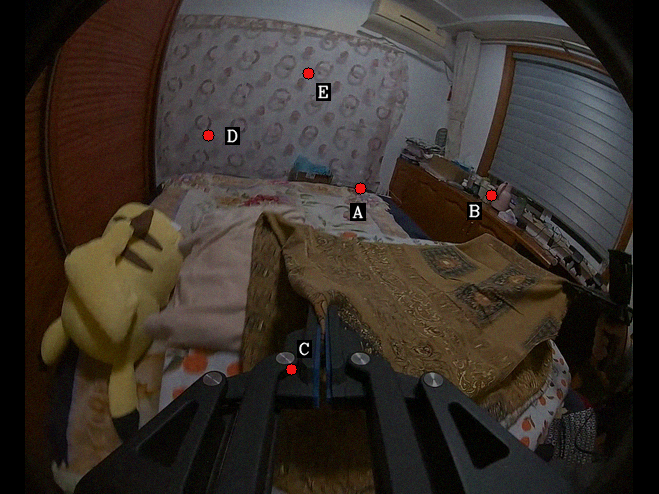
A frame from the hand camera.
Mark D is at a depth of 5.0 feet.
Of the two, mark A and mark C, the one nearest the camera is mark C.
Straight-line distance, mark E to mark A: 3.8 feet.
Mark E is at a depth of 4.7 feet.
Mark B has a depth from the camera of 4.6 feet.
